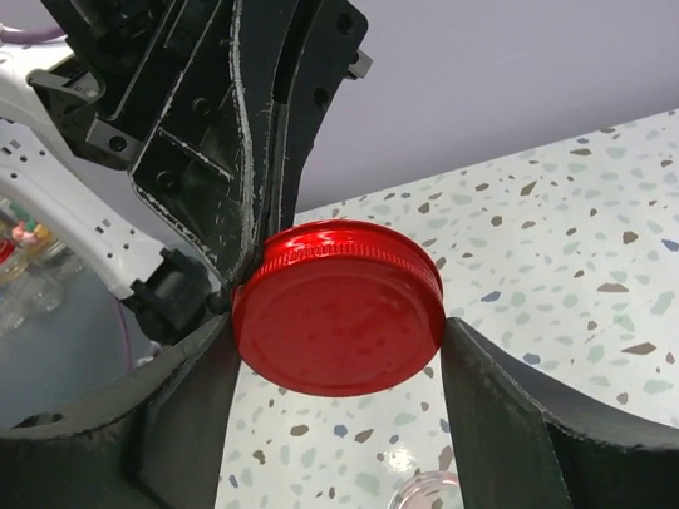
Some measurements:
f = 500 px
Could you check which is nearer to the camera, point column 644, row 245 or point column 439, row 283?
1. point column 439, row 283
2. point column 644, row 245
1

Tell me which of point column 99, row 455 and point column 266, row 188 is more distant from the lens.
1. point column 99, row 455
2. point column 266, row 188
2

Please determine how far apart point column 99, row 455 and point column 495, row 388 are.
1. 69 mm
2. 36 mm
3. 19 mm
4. 132 mm
1

Would point column 5, row 395 be farther from the viewpoint than point column 495, row 388?
1. Yes
2. No
1

the depth at point column 155, row 292?
1. 508 mm
2. 306 mm
1

